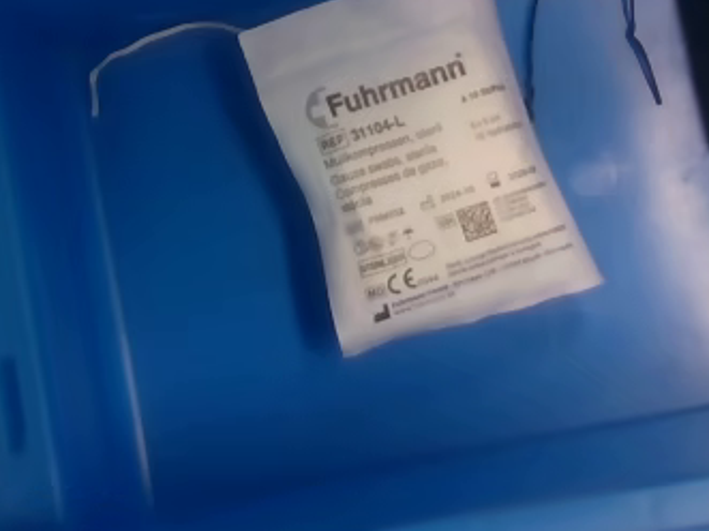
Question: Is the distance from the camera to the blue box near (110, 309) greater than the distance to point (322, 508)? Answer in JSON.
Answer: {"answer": true}

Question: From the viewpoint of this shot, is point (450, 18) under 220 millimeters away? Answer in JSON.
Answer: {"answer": false}

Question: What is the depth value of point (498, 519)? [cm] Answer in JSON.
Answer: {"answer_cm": 24.2}

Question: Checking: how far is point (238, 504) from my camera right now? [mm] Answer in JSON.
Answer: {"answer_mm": 344}

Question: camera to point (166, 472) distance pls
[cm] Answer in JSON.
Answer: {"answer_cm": 35.2}

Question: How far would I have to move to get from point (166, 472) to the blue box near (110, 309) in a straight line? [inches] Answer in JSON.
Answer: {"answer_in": 1.8}

